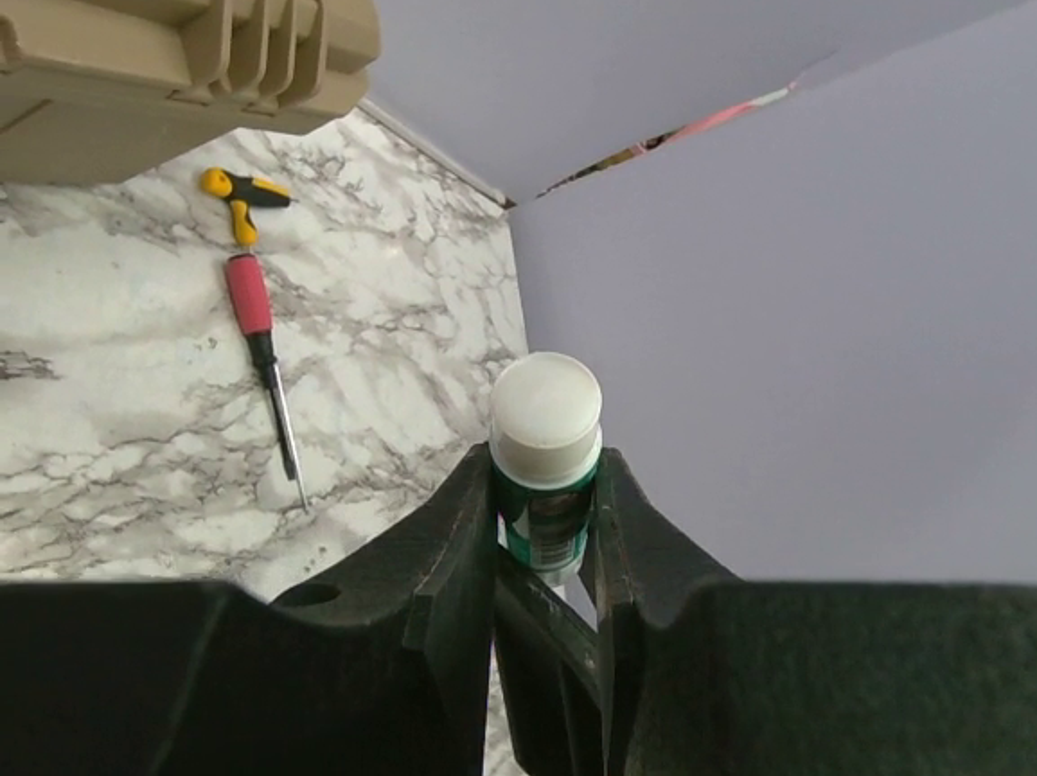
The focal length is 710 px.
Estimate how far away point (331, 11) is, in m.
0.32
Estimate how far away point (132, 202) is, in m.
0.45
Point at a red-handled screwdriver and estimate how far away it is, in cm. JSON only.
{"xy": [245, 275], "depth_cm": 49.3}
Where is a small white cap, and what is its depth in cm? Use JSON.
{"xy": [545, 399], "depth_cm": 11.5}
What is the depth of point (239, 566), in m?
0.45
